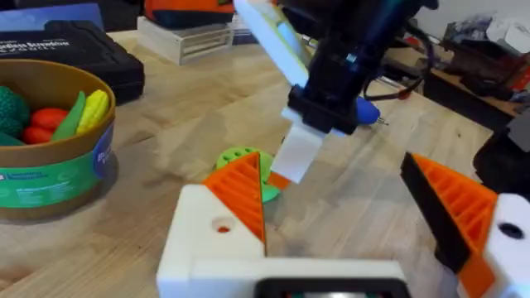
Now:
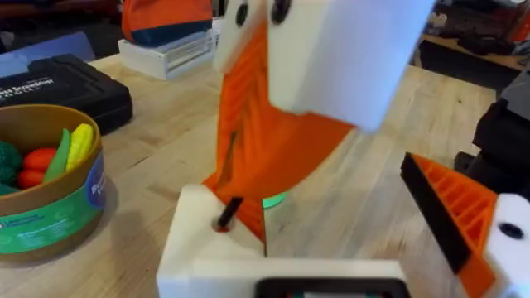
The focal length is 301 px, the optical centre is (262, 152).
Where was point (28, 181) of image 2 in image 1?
[34, 137]
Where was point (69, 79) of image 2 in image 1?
[86, 45]
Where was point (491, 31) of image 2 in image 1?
[493, 75]
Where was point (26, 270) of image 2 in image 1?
[16, 227]
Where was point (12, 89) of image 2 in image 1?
[27, 44]
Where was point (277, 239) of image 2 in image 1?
[271, 238]
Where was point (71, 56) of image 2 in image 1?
[91, 23]
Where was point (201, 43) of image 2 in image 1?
[219, 35]
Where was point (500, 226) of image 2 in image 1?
on the gripper
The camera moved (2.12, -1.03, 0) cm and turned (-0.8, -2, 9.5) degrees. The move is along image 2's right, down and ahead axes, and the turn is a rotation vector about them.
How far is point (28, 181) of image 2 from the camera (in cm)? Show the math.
In image 1: (34, 137)
Lens distortion: small
With the camera's turn undone = (34, 137) rotated by (0.8, 2, -9.5) degrees = (50, 169)
Parallax in x = 50 − 28 = 22 px
Pixels from centre = 50 − 262 = -212 px
Depth = (focal length × move right − pixels from centre × move ahead) ÷ parallax = (301 × 2.12 − (-212) × 0) ÷ 22 = (638.12 − 0) ÷ 22 = 638.12 ÷ 22 = 29.0 cm
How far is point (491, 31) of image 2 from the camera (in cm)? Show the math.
In image 1: (493, 75)
Lens distortion: small
With the camera's turn undone = (493, 75) rotated by (0.8, 2, -9.5) degrees = (494, 29)
Parallax in x = 494 − 491 = 3 px, too small to triangulate
Depth by eye ≈ 167.8 cm
